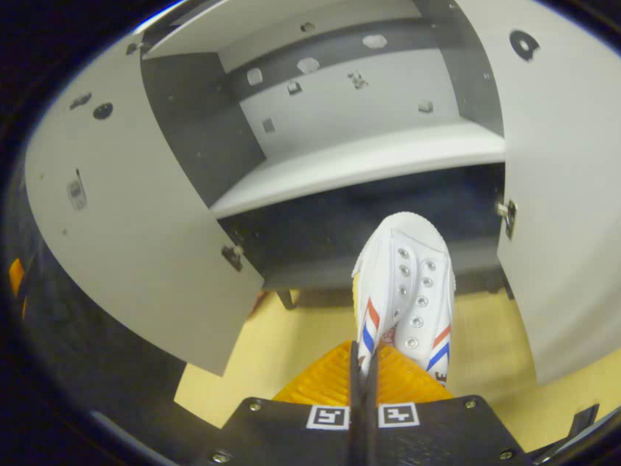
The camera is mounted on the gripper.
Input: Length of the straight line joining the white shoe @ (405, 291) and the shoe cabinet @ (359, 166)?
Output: Close to 8.6 inches.
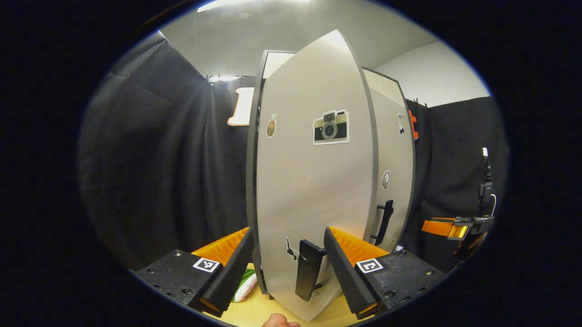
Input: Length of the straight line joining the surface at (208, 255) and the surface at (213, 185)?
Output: Close to 24.1 inches.
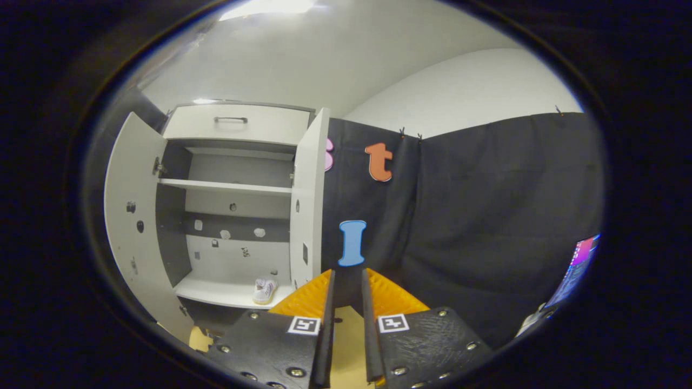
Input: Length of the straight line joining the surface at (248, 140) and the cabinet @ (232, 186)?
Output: Close to 6.5 inches.
